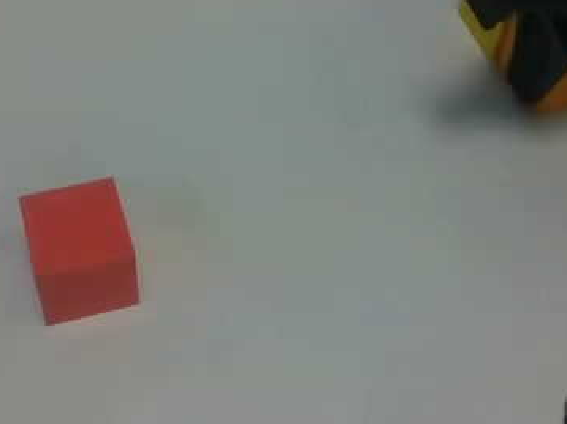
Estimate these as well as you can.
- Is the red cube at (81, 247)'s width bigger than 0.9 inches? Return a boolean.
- True
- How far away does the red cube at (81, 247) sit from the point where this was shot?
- About 15.0 inches
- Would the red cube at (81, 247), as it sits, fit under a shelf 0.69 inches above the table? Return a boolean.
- False
